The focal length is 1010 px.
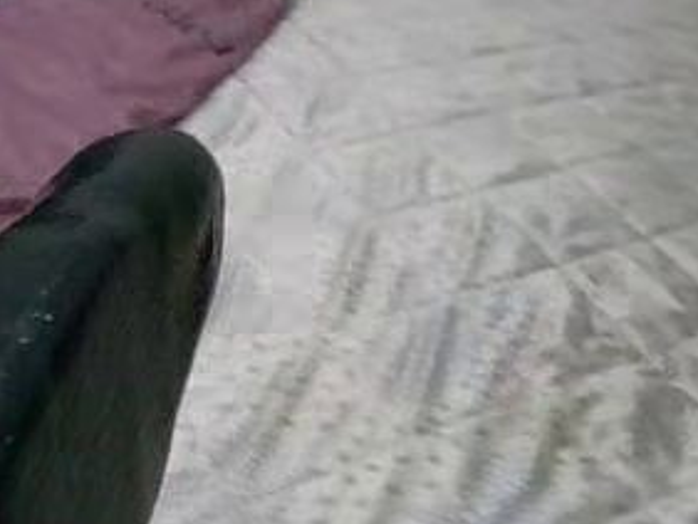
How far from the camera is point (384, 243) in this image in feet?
2.35

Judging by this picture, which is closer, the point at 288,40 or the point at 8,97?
the point at 8,97

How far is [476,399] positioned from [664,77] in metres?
0.50

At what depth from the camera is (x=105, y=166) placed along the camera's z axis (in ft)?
0.30

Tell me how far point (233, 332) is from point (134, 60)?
28.5 centimetres

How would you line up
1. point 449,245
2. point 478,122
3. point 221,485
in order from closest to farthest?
point 221,485 → point 449,245 → point 478,122

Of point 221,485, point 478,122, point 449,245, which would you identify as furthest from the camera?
point 478,122

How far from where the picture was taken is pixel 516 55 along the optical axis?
0.96 metres

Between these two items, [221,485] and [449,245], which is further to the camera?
[449,245]

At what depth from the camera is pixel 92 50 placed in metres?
0.81

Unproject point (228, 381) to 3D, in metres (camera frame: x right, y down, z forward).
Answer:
(-0.068, 0.067, 0.608)

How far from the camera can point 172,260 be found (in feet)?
0.29

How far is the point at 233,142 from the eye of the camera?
2.576ft

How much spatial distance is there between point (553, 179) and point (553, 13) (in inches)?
12.59

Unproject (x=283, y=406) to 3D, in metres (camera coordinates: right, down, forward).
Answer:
(-0.036, 0.081, 0.598)

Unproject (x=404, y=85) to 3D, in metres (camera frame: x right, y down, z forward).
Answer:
(0.049, -0.157, 0.883)

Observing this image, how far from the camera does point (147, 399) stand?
8.8 cm

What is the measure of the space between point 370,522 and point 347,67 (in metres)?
0.47

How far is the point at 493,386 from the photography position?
627 millimetres

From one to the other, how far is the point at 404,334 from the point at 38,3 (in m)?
0.44

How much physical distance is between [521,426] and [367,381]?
95 millimetres

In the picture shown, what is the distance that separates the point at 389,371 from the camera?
2.054 ft

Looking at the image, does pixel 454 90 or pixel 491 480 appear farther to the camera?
pixel 454 90
